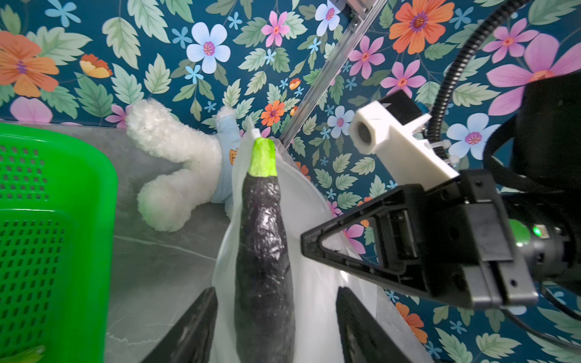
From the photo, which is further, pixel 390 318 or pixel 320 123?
pixel 320 123

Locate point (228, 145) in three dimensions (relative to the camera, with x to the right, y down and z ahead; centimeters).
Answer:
(-9.7, -6.4, 37.2)

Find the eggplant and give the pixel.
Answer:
(264, 245)

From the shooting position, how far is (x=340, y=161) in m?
0.628

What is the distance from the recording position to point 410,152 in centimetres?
14.6

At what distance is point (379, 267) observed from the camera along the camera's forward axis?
12.3 centimetres

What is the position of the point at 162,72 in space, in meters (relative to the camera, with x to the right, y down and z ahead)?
(-0.222, -0.195, 0.383)

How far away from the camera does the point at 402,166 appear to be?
0.157m

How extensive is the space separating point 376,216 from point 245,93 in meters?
0.467

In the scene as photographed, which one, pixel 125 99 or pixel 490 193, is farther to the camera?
pixel 125 99

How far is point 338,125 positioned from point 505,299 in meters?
0.568

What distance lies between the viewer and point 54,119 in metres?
0.344

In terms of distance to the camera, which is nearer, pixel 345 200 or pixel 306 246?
pixel 306 246

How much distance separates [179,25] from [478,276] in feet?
1.532

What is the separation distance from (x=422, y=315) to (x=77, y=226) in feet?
2.392

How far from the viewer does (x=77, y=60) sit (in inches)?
12.15

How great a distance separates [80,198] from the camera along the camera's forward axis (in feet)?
0.818

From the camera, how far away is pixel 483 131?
0.414 metres
